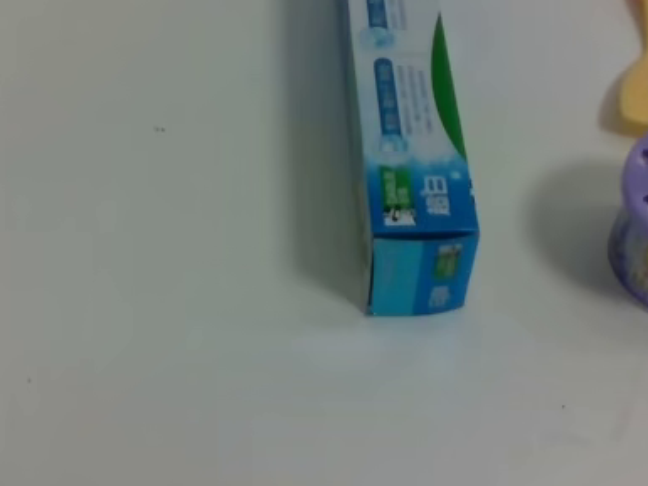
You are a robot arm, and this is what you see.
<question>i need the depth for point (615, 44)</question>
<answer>53.4 cm</answer>
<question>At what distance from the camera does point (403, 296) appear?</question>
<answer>42.5 cm</answer>
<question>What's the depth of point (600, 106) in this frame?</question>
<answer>50.8 cm</answer>
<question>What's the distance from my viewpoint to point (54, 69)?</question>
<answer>51.5 cm</answer>
